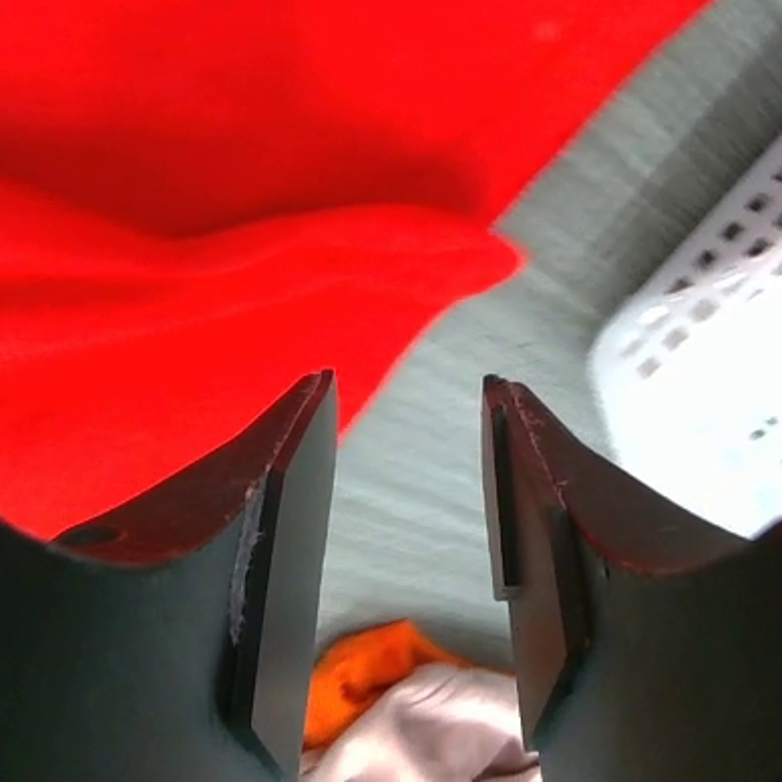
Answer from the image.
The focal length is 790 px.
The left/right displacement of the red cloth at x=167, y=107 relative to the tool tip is 2 inches left.
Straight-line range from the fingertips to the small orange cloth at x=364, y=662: 7 inches.
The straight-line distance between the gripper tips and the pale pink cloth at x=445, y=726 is 8 inches.
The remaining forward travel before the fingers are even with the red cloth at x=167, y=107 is 2 inches.
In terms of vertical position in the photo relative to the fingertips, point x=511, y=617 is further down.
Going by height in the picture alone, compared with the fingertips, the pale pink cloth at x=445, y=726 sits lower.
